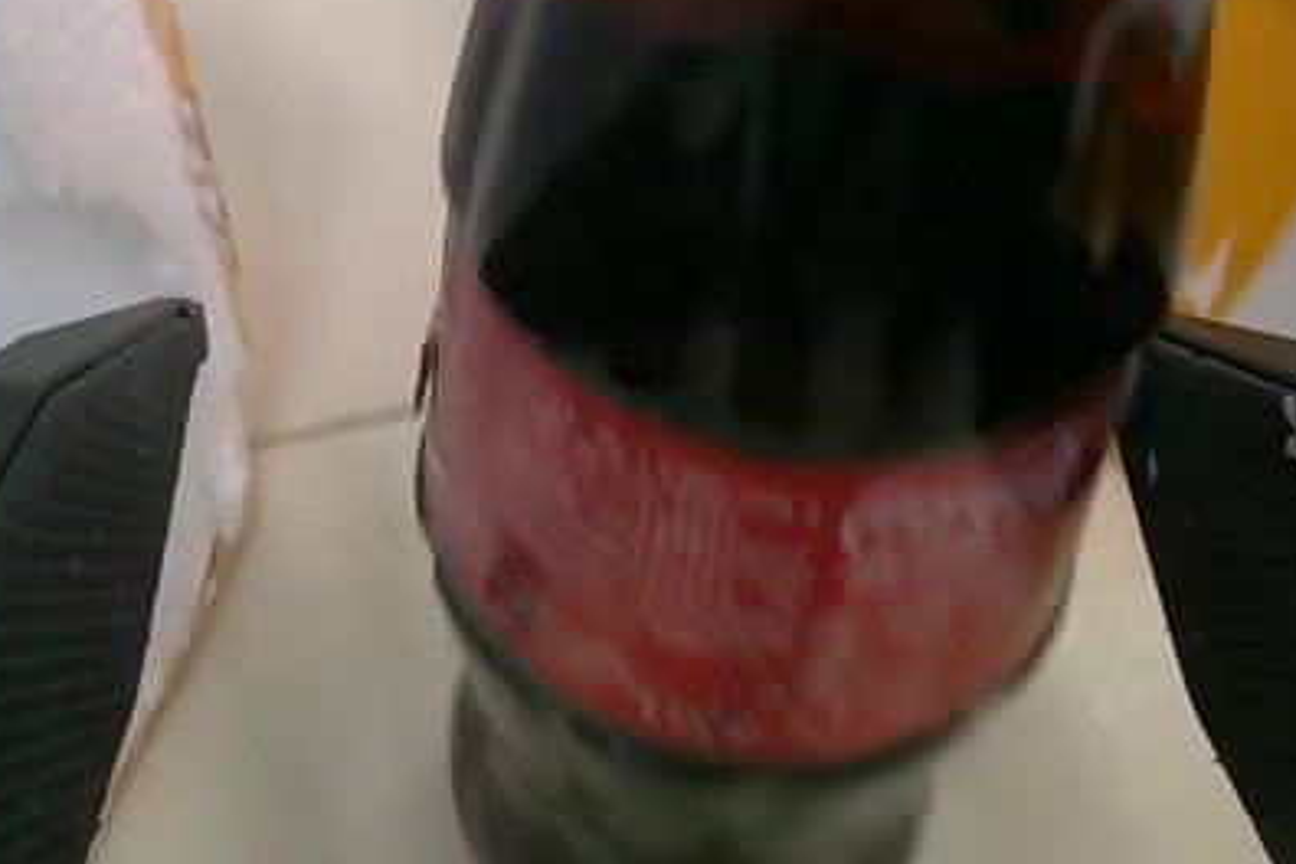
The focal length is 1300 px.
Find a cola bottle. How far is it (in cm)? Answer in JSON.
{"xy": [751, 378], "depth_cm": 7.8}
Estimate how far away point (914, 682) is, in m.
0.089
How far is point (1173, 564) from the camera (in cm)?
8.7
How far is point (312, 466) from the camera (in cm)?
20.6
